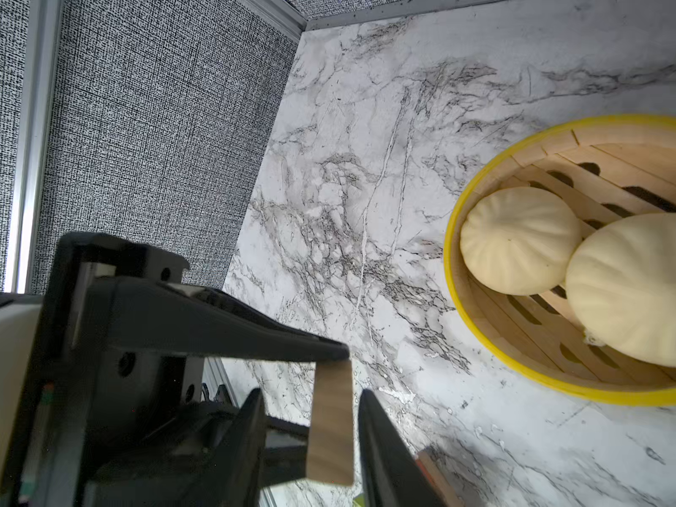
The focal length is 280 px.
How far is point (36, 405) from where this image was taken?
80 millimetres

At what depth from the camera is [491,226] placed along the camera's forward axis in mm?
214

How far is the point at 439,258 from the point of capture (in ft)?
1.042

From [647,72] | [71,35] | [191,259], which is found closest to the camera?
[647,72]

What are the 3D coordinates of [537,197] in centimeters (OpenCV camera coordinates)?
(13.7, -3.7, 21.0)

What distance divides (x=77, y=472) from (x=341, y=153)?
429 millimetres

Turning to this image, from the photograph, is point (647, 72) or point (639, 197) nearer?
point (639, 197)

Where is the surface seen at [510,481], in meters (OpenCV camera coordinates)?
(0.141, 0.176, 0.256)

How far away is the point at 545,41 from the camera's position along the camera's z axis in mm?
266

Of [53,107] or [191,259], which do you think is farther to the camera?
[191,259]

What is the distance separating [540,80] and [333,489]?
492mm

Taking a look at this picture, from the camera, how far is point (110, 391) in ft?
0.280

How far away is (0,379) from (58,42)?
1.952 feet

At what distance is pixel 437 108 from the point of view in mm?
335

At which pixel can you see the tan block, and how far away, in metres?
[331, 425], 0.091 metres

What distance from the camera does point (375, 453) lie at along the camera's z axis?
7.2 cm

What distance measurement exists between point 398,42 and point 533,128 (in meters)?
0.221

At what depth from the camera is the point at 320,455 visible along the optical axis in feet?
0.280
